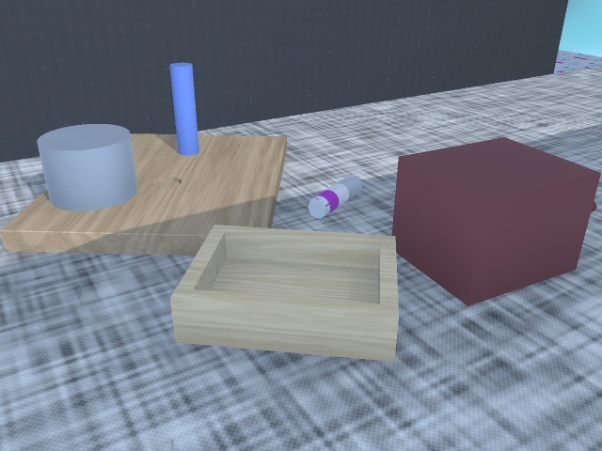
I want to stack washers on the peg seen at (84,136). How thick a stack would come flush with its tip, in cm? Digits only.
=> 3.9
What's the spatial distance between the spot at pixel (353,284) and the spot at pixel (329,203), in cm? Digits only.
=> 9.3
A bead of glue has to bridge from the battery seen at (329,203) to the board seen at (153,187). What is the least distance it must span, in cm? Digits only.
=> 2.2
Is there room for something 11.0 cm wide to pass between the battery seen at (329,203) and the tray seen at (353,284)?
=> no
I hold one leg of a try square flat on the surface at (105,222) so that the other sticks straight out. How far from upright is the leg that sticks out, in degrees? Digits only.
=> 0
